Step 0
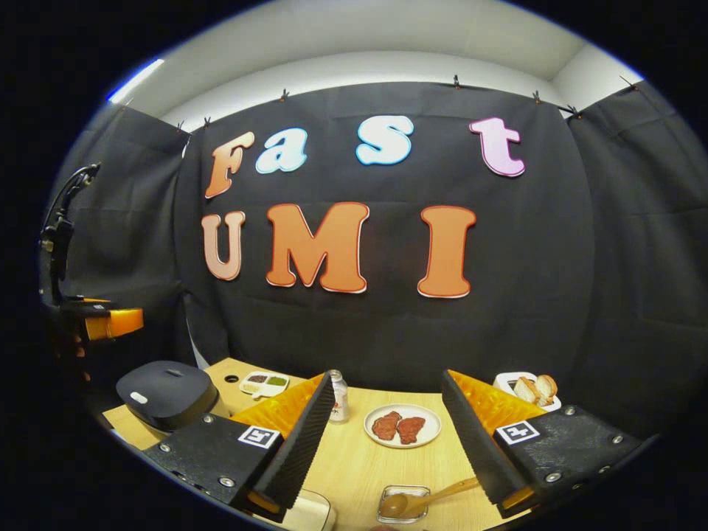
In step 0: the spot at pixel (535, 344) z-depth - 22.3 in
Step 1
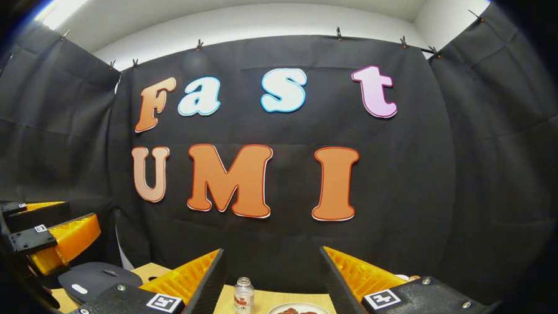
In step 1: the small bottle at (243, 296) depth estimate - 16.8 in
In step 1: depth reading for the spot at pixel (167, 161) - 31.7 in
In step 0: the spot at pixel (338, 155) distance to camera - 27.9 in
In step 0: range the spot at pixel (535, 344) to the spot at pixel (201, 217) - 55.6 in
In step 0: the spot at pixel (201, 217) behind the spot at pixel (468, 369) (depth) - 10.2 in
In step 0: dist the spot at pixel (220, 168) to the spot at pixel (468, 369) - 51.0 in
